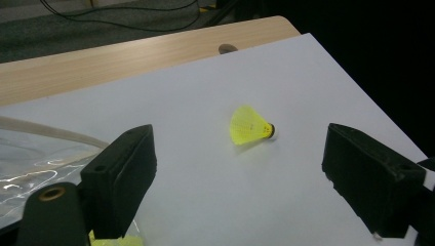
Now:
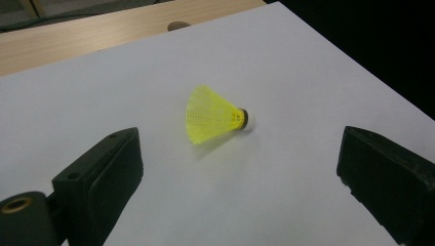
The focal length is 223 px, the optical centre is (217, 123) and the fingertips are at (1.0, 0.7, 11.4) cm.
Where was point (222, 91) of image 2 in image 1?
[257, 108]
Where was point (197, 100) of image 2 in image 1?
[240, 114]
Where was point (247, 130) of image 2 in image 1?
[272, 139]
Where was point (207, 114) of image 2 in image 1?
[246, 124]
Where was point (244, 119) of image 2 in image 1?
[272, 131]
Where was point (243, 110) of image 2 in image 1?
[272, 125]
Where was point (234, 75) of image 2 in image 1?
[267, 96]
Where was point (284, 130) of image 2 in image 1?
[299, 143]
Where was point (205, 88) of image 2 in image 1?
[246, 106]
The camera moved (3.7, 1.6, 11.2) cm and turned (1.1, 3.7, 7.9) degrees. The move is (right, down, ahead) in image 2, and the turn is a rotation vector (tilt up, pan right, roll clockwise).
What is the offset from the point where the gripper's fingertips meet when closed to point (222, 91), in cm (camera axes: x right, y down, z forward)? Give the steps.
Match in image 1: (257, 108)
Lens distortion: small, but the point shifts too little to triangulate reliably
Depth: about 31.4 cm
Right of the camera = (x - centre x) * depth / focal length = (222 - 217) * 31.4 / 223 = 0.7 cm
Down from the camera = (y - centre y) * depth / focal length = (91 - 123) * 31.4 / 223 = -4.5 cm
From the fingertips = (right, down, depth) - fingertips = (0.7, -4.5, 31.4) - (1.0, 0.7, 11.4) = (-0.3, -5.2, 20.0) cm
Between the fingers? no
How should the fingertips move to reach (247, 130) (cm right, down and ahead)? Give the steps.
Match in image 1: (272, 139)
Lens distortion: small
With the camera's turn undone = (272, 139) rotated by (-1.1, -3.7, -7.9) degrees = (259, 136)
Shift in x = 259 - 247 = 12 px
Pixels from centre = 259 - 217 = 42 px
Depth = (focal length * move right - pixels from centre * move ahead) / shift = (223 * 3.7 - 42 * 11.2) / 12 = (825.1 - 470.4) / 12 = 354.7 / 12 = 29.6 cm
Right of the camera = (x - centre x) * depth / focal length = (247 - 217) * 29.6 / 223 = 4.0 cm
Down from the camera = (y - centre y) * depth / focal length = (130 - 123) * 29.6 / 223 = 0.9 cm
From the fingertips = (right, down, depth) - fingertips = (4.0, 0.9, 29.6) - (1.0, 0.7, 11.4) = (3.0, 0.2, 18.2) cm
Between the fingers? no
